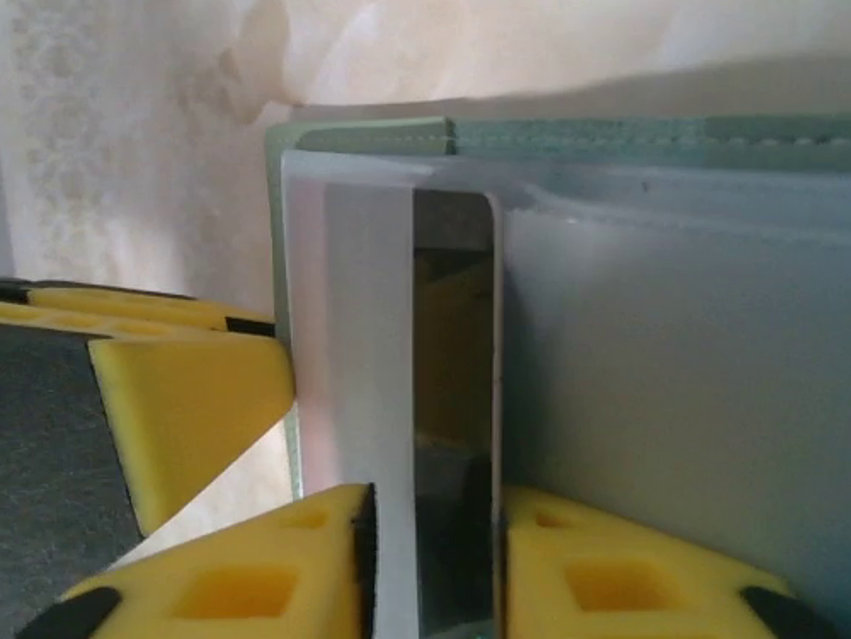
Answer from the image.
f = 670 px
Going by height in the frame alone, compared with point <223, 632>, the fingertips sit higher.
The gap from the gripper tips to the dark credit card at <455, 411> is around 1.9 centimetres.
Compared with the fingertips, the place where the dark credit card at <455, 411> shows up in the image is higher.
